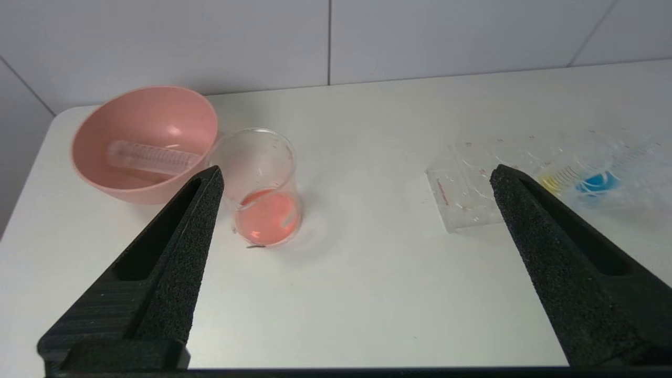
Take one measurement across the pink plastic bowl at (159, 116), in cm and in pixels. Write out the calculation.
Actual span ≈ 14.6 cm
Opposite edges: (96, 187), (199, 94)
Apparent span = √((199 − 96)² + (187 − 94)²) = 139 px
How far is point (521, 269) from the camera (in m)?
0.364
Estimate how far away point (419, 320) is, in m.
0.335
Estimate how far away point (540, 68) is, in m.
0.540
